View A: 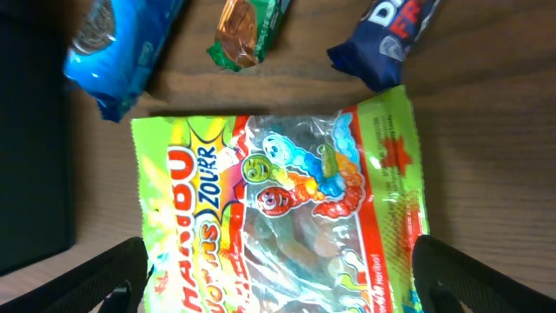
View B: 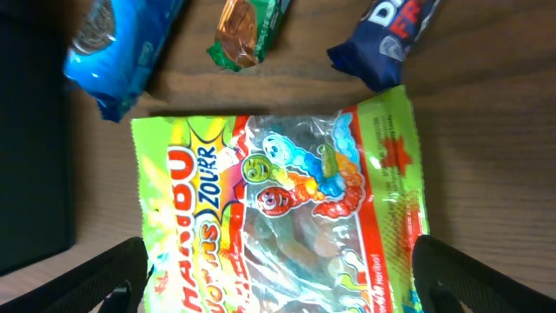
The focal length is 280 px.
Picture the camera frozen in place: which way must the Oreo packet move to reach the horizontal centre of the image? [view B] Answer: right
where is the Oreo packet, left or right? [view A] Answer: left
